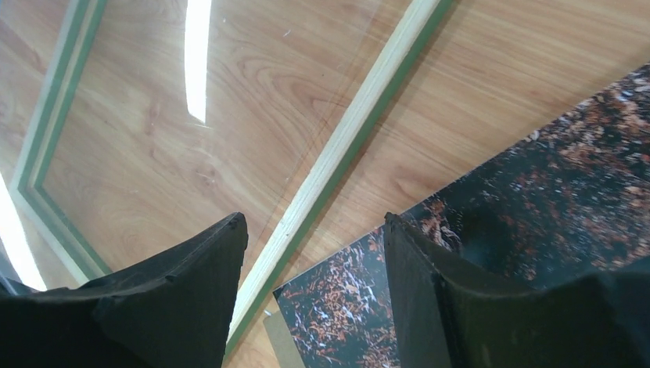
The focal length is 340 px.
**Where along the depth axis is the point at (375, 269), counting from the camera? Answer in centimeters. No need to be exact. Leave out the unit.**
22

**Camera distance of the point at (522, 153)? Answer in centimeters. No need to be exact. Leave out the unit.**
18

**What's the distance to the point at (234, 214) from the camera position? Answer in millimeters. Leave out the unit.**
148

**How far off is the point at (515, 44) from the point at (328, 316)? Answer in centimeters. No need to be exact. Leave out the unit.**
21

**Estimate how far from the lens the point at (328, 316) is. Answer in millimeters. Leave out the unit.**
239

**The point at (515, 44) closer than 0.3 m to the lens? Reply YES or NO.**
YES

